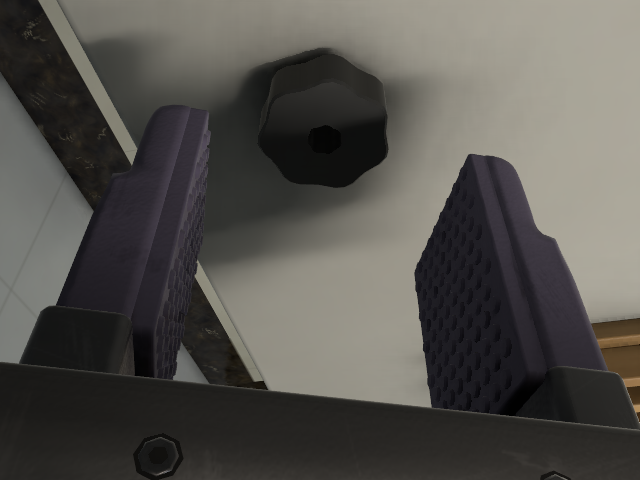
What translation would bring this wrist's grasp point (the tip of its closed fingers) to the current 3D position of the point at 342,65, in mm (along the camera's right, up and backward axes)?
(4, 32, -8)

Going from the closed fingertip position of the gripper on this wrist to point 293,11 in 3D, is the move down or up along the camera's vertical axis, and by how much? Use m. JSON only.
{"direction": "up", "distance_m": 0.044}

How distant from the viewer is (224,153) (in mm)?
168

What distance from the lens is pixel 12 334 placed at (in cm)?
98.3

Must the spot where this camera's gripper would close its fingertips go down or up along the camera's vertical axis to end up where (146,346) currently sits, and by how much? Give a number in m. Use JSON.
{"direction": "down", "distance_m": 0.023}

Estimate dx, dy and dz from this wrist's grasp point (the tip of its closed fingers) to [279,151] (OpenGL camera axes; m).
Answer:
(-0.011, 0.013, -0.016)

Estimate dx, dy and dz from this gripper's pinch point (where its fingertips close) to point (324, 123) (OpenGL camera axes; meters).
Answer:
(0.000, 0.019, -0.010)

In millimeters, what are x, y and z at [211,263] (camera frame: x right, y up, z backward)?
(-37, -8, -201)

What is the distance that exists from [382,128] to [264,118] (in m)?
0.028

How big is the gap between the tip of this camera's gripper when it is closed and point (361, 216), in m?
0.055

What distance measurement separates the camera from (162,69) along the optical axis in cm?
14.9

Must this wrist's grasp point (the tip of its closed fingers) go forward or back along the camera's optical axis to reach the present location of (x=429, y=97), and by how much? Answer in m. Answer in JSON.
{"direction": "forward", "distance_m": 0.023}

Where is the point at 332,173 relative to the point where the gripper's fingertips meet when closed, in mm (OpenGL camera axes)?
(2, 8, -21)

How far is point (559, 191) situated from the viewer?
0.177 m

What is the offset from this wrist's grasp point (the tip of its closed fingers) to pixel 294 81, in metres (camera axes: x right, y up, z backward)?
(-0.007, 0.028, -0.007)

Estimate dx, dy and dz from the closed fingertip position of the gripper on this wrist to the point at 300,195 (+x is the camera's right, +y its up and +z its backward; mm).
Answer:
(-7, 5, -48)

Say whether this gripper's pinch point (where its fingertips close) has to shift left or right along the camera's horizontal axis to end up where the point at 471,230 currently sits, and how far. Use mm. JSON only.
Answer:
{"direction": "right", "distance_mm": 28}

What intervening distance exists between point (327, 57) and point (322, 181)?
3.1 centimetres

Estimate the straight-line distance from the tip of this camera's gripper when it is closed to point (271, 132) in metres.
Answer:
0.025

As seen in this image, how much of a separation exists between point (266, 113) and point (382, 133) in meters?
0.028
